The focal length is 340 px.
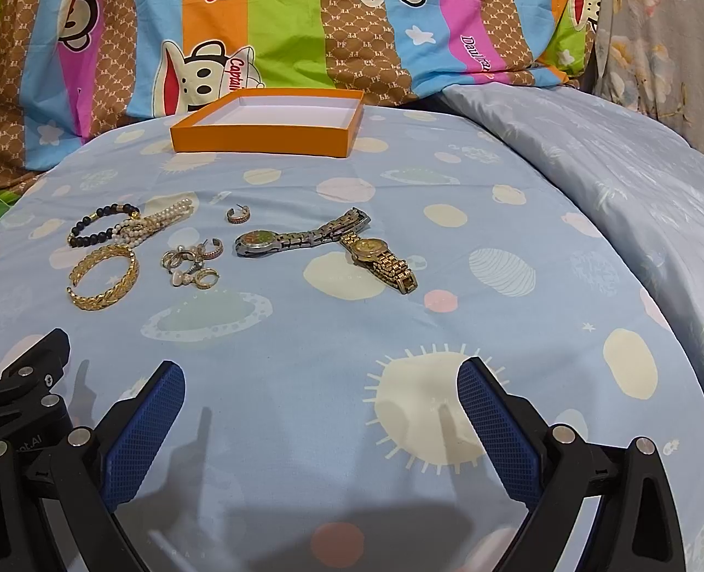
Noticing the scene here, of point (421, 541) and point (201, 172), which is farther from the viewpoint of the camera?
point (201, 172)

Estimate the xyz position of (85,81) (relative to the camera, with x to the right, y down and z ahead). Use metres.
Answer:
(-0.563, -0.438, 0.459)

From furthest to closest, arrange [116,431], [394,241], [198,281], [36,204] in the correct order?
[36,204], [394,241], [198,281], [116,431]

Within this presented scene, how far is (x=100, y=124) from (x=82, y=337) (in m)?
0.596

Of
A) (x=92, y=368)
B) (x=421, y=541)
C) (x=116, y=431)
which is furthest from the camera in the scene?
(x=92, y=368)

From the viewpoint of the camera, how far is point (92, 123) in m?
0.484

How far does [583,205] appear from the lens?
28.3 centimetres

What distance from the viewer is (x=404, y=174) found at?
1.000ft

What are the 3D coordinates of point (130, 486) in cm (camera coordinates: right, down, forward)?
(-5.4, 5.2, 6.0)

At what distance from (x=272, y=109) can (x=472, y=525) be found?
20.98 inches

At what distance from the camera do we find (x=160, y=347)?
0.155m

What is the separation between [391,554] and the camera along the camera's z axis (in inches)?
3.81

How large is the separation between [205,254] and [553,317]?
8.86 inches

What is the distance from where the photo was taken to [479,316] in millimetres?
183

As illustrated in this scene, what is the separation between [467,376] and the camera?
0.110 metres

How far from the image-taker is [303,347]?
6.44 inches

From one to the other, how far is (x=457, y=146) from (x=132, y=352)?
1.281 ft

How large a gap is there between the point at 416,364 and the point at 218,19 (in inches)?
26.91

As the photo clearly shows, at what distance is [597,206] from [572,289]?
5.24 inches

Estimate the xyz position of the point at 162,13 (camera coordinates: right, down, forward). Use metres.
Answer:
(-0.348, -0.517, 0.411)

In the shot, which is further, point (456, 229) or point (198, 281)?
point (456, 229)

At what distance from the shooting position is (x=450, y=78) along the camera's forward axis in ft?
1.744

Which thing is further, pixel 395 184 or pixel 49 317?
pixel 395 184
